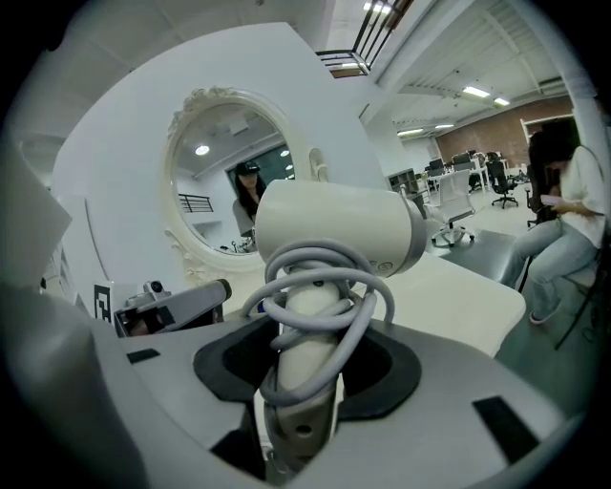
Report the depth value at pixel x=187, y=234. The depth is 0.433 m.
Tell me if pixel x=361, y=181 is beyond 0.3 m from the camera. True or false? true
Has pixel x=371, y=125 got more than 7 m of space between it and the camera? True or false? false
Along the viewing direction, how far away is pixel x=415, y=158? Looks like 3.374 m.
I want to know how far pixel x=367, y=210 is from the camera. That's 0.096 m.
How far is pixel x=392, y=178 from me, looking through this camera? Around 3.112 m.
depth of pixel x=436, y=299 That's 0.235 m.
